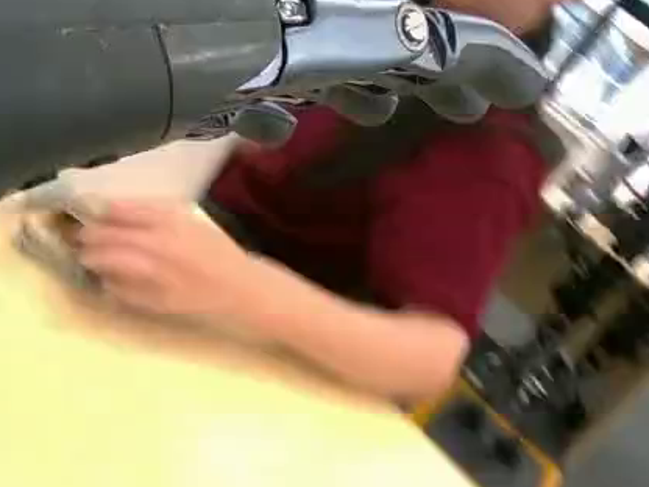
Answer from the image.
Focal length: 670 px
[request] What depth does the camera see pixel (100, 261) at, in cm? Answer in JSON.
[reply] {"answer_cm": 49.7}
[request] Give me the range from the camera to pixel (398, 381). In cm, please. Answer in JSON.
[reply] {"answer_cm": 60.4}
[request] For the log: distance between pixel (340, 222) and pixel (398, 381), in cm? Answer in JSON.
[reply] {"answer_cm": 21.5}
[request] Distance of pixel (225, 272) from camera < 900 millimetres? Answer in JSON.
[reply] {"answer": true}
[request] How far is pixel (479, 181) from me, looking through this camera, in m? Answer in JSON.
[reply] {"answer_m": 0.667}
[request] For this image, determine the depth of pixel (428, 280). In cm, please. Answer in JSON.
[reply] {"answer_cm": 63.4}
